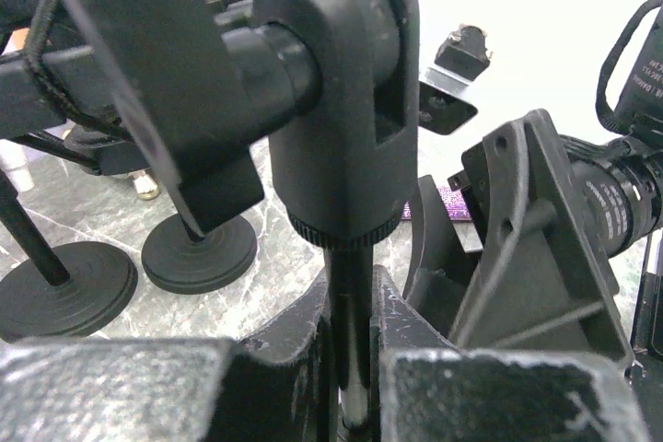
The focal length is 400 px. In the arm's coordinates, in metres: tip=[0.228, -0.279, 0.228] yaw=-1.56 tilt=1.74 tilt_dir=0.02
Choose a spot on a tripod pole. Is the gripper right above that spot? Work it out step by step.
Tripod pole: at (351, 275)
Going straight down, the gripper lands: below the image
Gap right in the image ~ -0.002 m
Gap up in the image ~ -0.039 m, after correcting for the viewing angle (in raw pixels, the point is above the landing spot)
Image right, in the arm's axes = (cos(yaw), sin(yaw)) = (cos(-1.56), sin(-1.56)) = (0.011, -1.000)
Image up, in the arm's axes = (-sin(yaw), cos(yaw)) = (1.000, 0.011)
Move = gap right * image right + gap up * image up = -0.002 * (0.011, -1.000) + (-0.039) * (1.000, 0.011) = (-0.039, 0.002) m
New position = tip + move = (0.228, -0.279) + (-0.039, 0.002) = (0.189, -0.277) m
Distance to move = sqrt((-0.039)**2 + 0.002**2) = 0.039 m
Lined up (within 0.02 m)? 0.039 >= 0.02, so no
